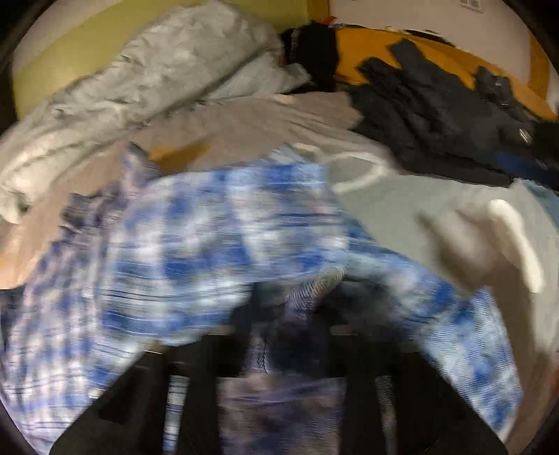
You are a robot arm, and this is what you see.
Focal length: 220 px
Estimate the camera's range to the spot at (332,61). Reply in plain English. It's roughly 55.4 cm from the lens.
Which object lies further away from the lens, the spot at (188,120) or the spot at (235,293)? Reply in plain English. The spot at (188,120).
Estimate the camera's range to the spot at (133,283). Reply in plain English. The camera is 13.0 cm from the spot at (133,283).
